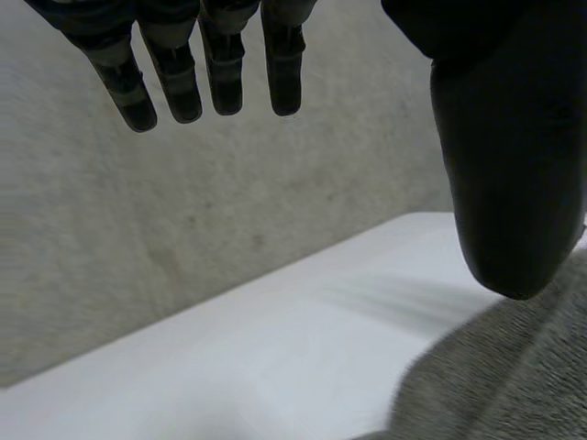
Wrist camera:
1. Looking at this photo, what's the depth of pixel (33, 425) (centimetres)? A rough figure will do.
41 cm or so.
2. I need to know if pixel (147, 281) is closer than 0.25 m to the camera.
No
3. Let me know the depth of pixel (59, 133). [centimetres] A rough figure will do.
Its depth is about 54 cm.
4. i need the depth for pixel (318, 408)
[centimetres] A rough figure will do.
Somewhere near 34 cm.
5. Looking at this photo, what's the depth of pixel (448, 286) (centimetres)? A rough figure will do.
Roughly 54 cm.
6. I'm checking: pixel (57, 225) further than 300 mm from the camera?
Yes
